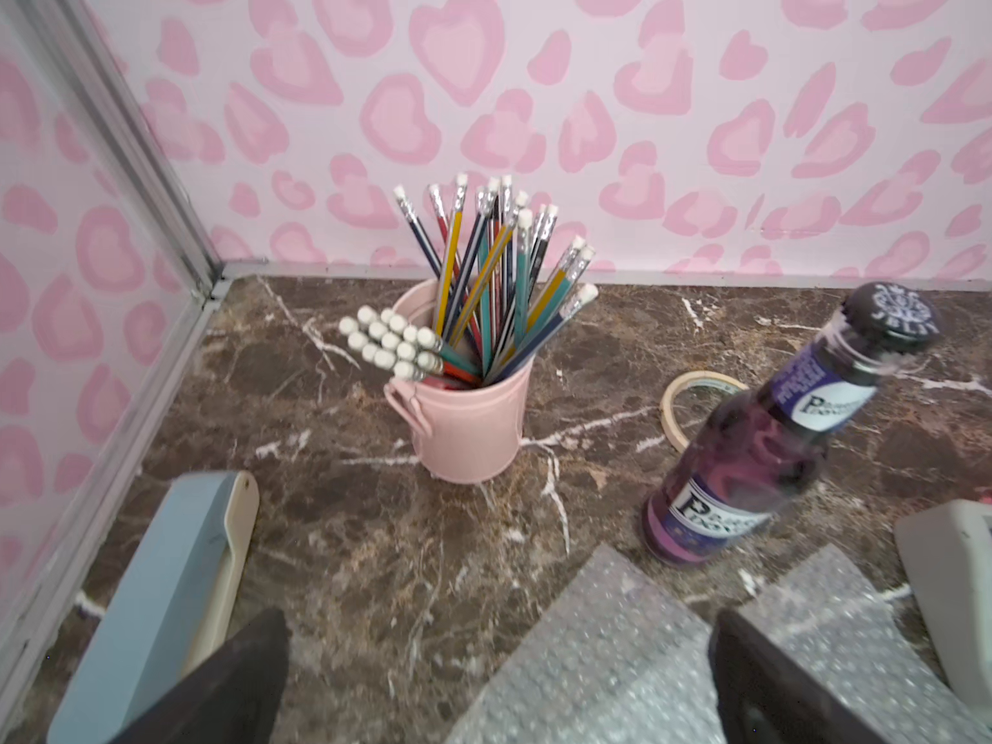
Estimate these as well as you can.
Operator: Which is nearer to the fingers' tips: the bubble wrap sheet at column 599, row 697 or the dark purple wine bottle at column 753, row 458?
Robot: The dark purple wine bottle
